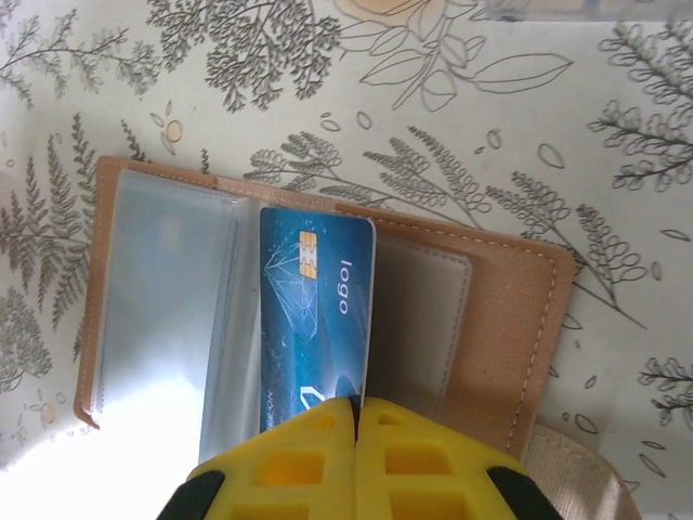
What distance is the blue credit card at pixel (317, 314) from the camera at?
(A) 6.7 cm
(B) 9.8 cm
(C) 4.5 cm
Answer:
(B)
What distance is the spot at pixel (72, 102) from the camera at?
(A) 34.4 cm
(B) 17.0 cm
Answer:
(B)
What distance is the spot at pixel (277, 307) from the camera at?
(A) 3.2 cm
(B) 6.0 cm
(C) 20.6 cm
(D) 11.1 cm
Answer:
(D)
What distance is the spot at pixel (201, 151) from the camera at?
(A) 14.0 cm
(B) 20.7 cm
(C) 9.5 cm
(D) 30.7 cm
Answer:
(A)
